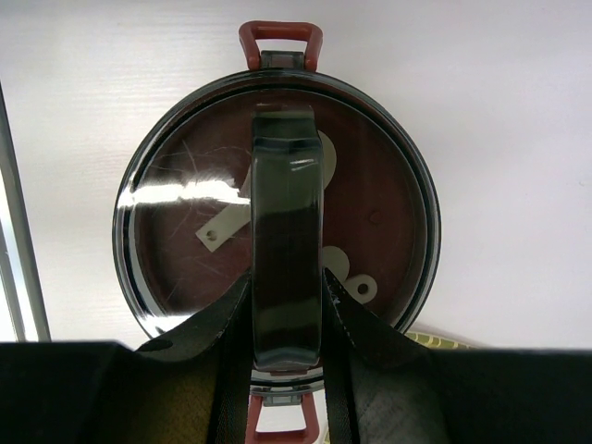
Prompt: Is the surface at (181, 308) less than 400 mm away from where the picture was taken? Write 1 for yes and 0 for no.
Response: 1

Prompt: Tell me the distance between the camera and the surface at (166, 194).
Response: 156 mm

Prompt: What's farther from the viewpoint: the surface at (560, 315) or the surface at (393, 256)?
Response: the surface at (560, 315)

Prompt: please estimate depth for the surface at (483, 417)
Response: 30 mm

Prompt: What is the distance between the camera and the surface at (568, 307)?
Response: 384 mm

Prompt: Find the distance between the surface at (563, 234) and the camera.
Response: 369 mm

